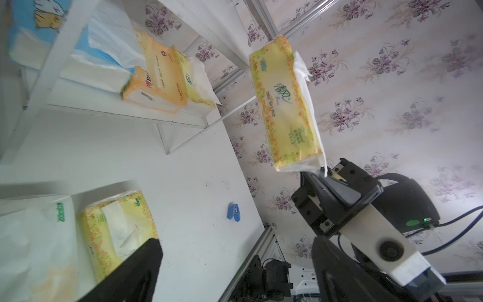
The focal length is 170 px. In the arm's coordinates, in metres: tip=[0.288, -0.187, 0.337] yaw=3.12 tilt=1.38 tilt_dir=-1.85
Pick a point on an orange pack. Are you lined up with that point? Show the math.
Orange pack: pixel (154, 86)
Where the gripper would land if lowered straight down: (56, 290)
Error right in the image ≈ -0.061 m (measured in the arm's xy plane; from this camera angle, the point appears right of the landing spot)
Error up in the image ≈ 0.225 m
Image right, in the arm's axes = (cos(yaw), sin(yaw)) = (cos(3.12), sin(3.12)) = (-1.000, 0.022)
Image up, in the arm's axes = (-sin(yaw), cos(yaw)) = (-0.022, -1.000)
Move = error right × image right + error up × image up = -0.061 × (-1.000, 0.022) + 0.225 × (-0.022, -1.000) = (0.056, -0.226) m
Target = tip + move = (0.288, -0.187) + (0.056, -0.226) = (0.344, -0.413) m
Length of the move = √(0.056² + (-0.226)²) = 0.233 m
Lined up (within 0.02 m)? 0.233 ≥ 0.02, so no
